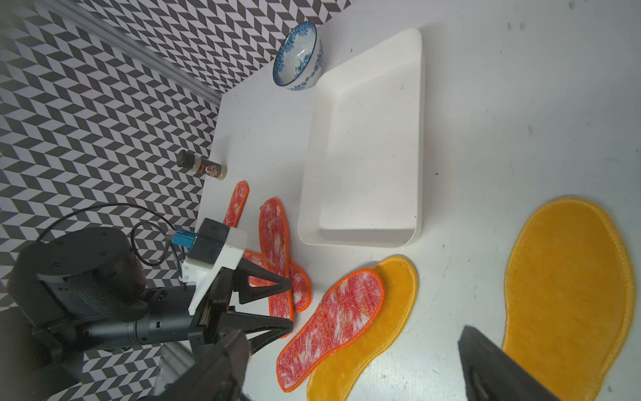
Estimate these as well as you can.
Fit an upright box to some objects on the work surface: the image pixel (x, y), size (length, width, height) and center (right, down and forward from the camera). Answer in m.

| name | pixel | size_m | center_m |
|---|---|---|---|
| white plastic tray | [362, 185] | [0.263, 0.187, 0.029] | [0.055, -0.072, 0.331] |

